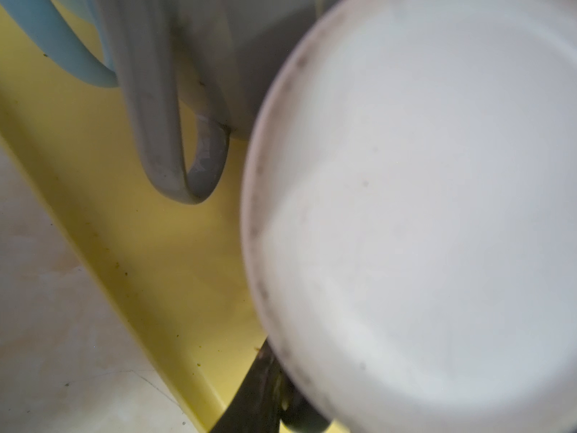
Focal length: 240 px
(1) Along the viewing direction, how far away is point <101, 417>? Report lengths in cm. A rough figure will do.
Solution: 14 centimetres
(2) Tell me the distance from the viewpoint to the handle at <258, 390>. Report lengths in cm. A rough figure will do.
Solution: 7 centimetres
(3) What's the distance to point <70, 126> from the camera position? Report lengths in cm. A rough figure will do.
Solution: 13 centimetres
